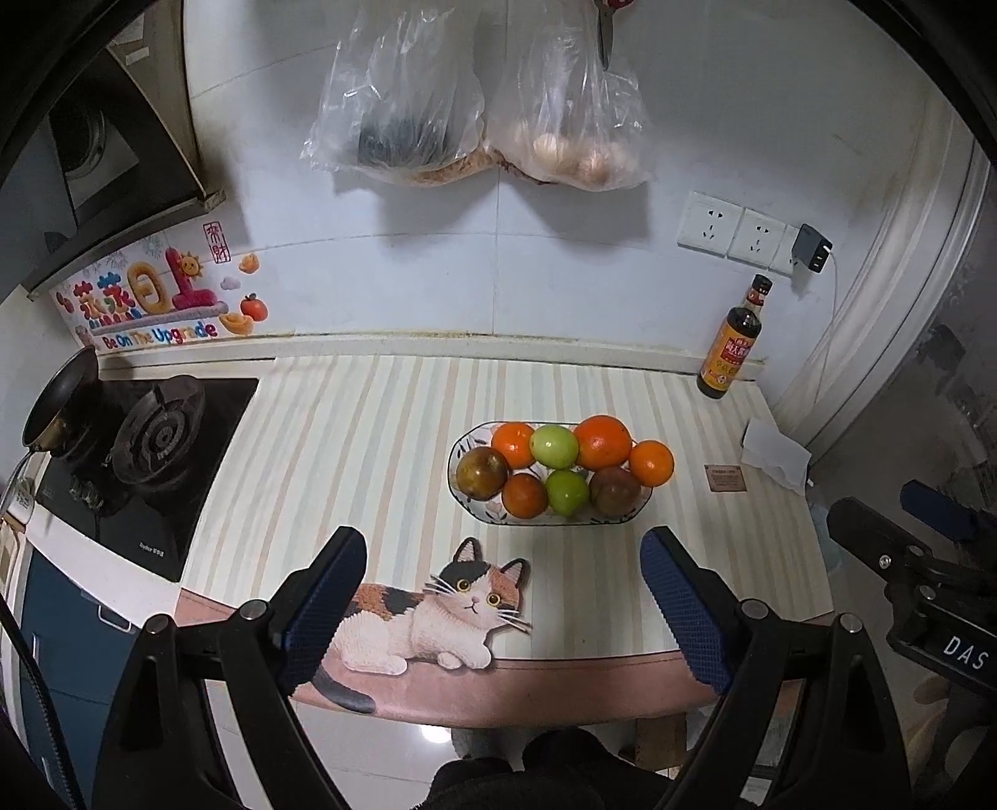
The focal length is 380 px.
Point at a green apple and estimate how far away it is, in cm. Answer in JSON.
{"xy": [552, 442], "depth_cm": 45.6}
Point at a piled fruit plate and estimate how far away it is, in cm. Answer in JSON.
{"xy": [566, 485], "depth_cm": 45.3}
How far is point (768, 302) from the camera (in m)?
0.532
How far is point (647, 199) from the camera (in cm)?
42.7
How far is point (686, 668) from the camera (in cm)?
35.5
